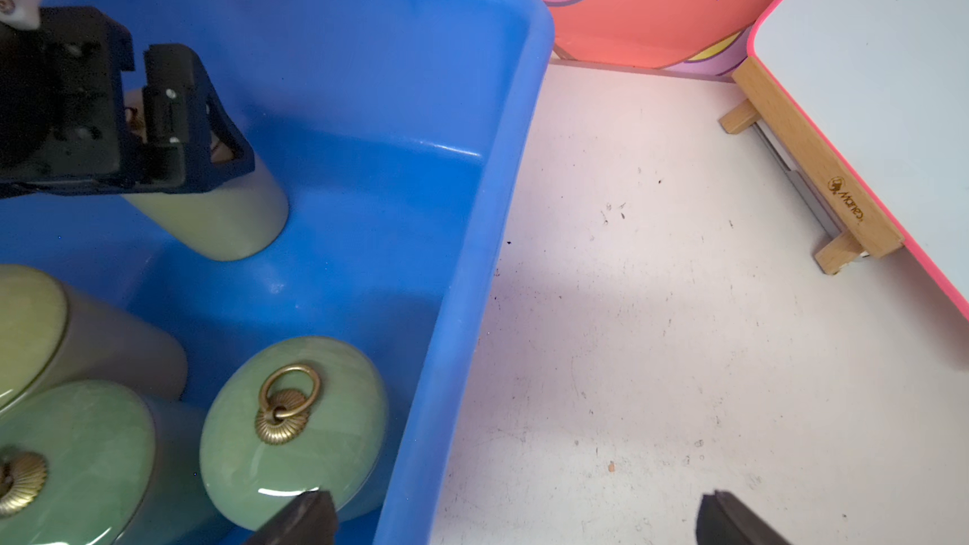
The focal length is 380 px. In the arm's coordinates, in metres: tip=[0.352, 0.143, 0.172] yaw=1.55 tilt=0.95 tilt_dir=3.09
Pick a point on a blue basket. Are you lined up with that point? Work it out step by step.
Blue basket: pixel (463, 288)
Where the gripper would land if it went straight down: (511, 512)
Error right in the picture ≈ -0.027 m
Error up in the picture ≈ 0.079 m
Picture right, in the arm's axes = (cos(yaw), sin(yaw)) = (cos(1.55), sin(1.55)) = (0.021, 1.000)
Picture up, in the arm's axes = (-sin(yaw), cos(yaw)) = (-1.000, 0.021)
Move = error right × picture right + error up × picture up = -0.027 × (0.021, 1.000) + 0.079 × (-1.000, 0.021) = (-0.080, -0.025) m
Goal = tip + move = (0.352, 0.143) + (-0.080, -0.025) = (0.272, 0.118) m
Distance to move = √((-0.080)² + (-0.025)²) = 0.084 m
Lined up (within 0.02 m)? 0.084 ≥ 0.02, so no
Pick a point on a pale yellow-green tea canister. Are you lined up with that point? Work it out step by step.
Pale yellow-green tea canister: pixel (217, 218)
Where the gripper would land if it went straight down: (511, 512)
Error right in the picture ≈ -0.207 m
Error up in the picture ≈ 0.164 m
Picture right, in the arm's axes = (cos(yaw), sin(yaw)) = (cos(1.55), sin(1.55)) = (0.021, 1.000)
Picture up, in the arm's axes = (-sin(yaw), cos(yaw)) = (-1.000, 0.021)
Move = error right × picture right + error up × picture up = -0.207 × (0.021, 1.000) + 0.164 × (-1.000, 0.021) = (-0.168, -0.204) m
Goal = tip + move = (0.352, 0.143) + (-0.168, -0.204) = (0.184, -0.061) m
Distance to move = √((-0.168)² + (-0.204)²) = 0.264 m
Lined up (within 0.02 m)? 0.264 ≥ 0.02, so no
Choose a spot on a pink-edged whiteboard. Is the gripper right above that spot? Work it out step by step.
Pink-edged whiteboard: pixel (938, 137)
Where the gripper would land if it went straight down: (511, 512)
Error right in the picture ≈ 0.285 m
Error up in the picture ≈ 0.216 m
Picture right, in the arm's axes = (cos(yaw), sin(yaw)) = (cos(1.55), sin(1.55)) = (0.021, 1.000)
Picture up, in the arm's axes = (-sin(yaw), cos(yaw)) = (-1.000, 0.021)
Move = error right × picture right + error up × picture up = 0.285 × (0.021, 1.000) + 0.216 × (-1.000, 0.021) = (-0.210, 0.290) m
Goal = tip + move = (0.352, 0.143) + (-0.210, 0.290) = (0.142, 0.433) m
Distance to move = √((-0.210)² + 0.290²) = 0.358 m
Lined up (within 0.02 m)? 0.358 ≥ 0.02, so no
